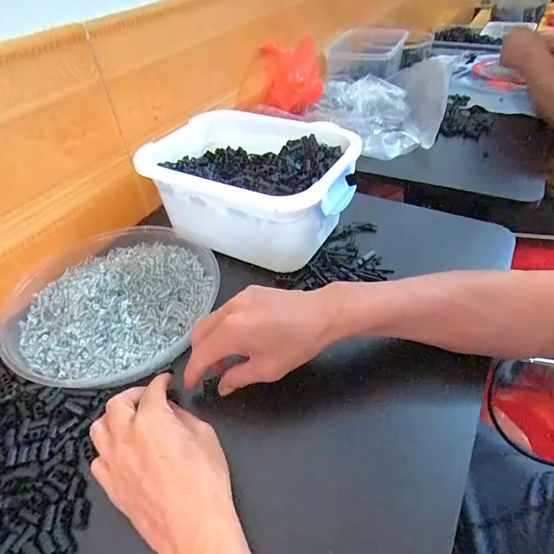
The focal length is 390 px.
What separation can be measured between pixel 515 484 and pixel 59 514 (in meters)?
0.515

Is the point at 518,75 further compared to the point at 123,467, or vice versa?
the point at 518,75

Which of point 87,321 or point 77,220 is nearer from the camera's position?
point 87,321

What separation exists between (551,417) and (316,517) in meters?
0.489

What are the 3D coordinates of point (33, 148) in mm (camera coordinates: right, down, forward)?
(-271, -143, 431)

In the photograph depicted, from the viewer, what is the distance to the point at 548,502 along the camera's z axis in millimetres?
464

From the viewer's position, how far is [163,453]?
0.272 metres

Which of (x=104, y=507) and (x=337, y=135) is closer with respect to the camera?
(x=104, y=507)

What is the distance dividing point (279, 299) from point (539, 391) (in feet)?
1.889

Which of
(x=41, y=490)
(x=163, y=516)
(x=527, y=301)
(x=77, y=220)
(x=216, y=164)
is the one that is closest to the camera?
(x=163, y=516)

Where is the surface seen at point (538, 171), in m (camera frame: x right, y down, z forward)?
(0.534, -0.216, 0.790)

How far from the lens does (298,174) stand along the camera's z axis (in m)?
0.486

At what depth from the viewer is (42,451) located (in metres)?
0.332

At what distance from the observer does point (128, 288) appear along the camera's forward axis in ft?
1.452

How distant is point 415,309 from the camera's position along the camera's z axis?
0.340 meters

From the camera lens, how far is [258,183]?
0.492 meters

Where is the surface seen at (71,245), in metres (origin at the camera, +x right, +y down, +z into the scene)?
(-0.264, -0.040, 0.497)

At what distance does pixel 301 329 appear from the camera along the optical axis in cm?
32.0

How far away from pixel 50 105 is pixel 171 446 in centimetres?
39.5

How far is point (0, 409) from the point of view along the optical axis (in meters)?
0.362

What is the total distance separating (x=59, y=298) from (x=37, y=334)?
47mm

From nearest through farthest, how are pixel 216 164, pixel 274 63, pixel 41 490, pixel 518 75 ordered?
pixel 41 490 → pixel 216 164 → pixel 274 63 → pixel 518 75

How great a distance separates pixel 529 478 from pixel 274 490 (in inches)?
13.79
